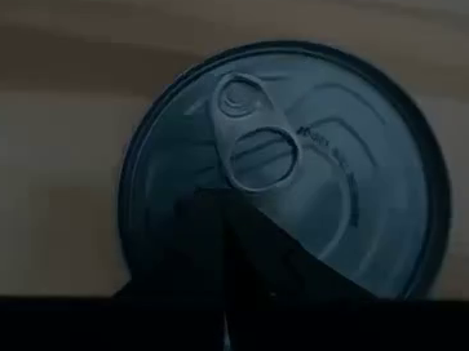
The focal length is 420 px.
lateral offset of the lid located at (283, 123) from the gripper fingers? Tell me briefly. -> Around 0.024 m right.
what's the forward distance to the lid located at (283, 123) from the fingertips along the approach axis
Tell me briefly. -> Roughly 0.030 m ahead of the tips.
